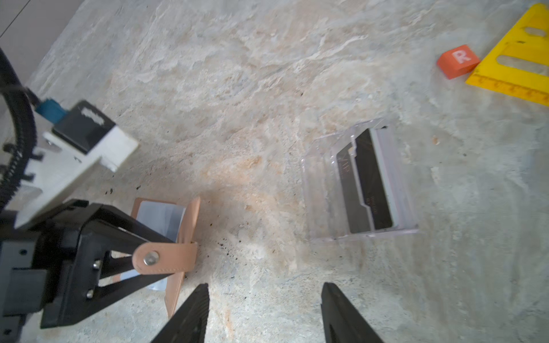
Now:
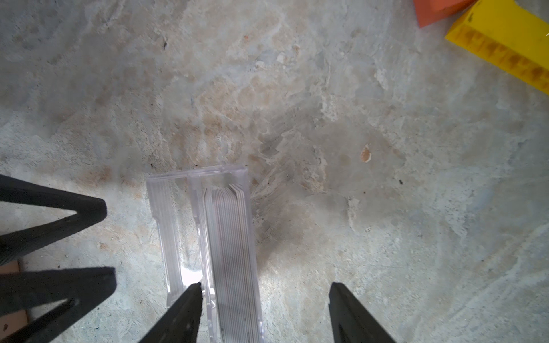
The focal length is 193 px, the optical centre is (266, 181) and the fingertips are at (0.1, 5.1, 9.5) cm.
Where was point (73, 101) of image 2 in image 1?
[243, 122]
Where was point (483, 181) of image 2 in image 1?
[523, 151]
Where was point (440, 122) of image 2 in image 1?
[478, 121]
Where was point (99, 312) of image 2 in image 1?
[236, 262]
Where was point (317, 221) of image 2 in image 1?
[411, 183]
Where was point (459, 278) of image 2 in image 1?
[537, 220]
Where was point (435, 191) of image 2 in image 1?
[491, 159]
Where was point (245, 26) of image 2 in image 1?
[348, 84]
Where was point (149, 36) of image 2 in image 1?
[293, 91]
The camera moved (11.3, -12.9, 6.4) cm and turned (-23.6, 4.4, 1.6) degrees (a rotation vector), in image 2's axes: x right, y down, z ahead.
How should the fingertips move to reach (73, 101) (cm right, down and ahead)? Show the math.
Same point in image 1: (243, 122)
Lens distortion: small
Corrected for the turn = (243, 122) rotated by (23.6, -4.4, -1.6) degrees = (216, 15)
Parallax in x = 216 - 73 = 143 px
Pixels from centre = 216 - 266 = -50 px
Depth = (focal length * move right - pixels from centre * move ahead) / parallax = (193 * 11.3 - (-50) * 6.4) / 143 = (2180.9 - (-320)) / 143 = 2500.9 / 143 = 17.5 cm
Right of the camera: about -17.5 cm
Down from the camera: about -6.9 cm
From the fingertips = (right, down, depth) - fingertips = (-17.5, -6.9, 17.5) - (0.1, 5.1, 9.5) = (-17.6, -12.0, 8.0) cm
Would the fingertips close on that exact spot? no
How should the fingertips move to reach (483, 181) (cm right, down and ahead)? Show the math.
Same point in image 1: (523, 151)
Lens distortion: small
Corrected for the turn = (523, 151) rotated by (23.6, -4.4, -1.6) degrees = (521, 59)
Parallax in y = 59 - 181 = -122 px
Pixels from centre = 59 - 181 = -122 px
Depth = (focal length * move down - pixels from centre * move ahead) / parallax = (193 * (-12.9) - (-122) * 6.4) / (-122) = (-2489.7 - (-780.8)) / (-122) = -1708.9 / (-122) = 14.0 cm
Right of the camera: about 15.9 cm
Down from the camera: about -0.1 cm
From the fingertips = (right, down, depth) - fingertips = (15.9, -0.1, 14.0) - (0.1, 5.1, 9.5) = (15.8, -5.2, 4.5) cm
Would the fingertips close on that exact spot? no
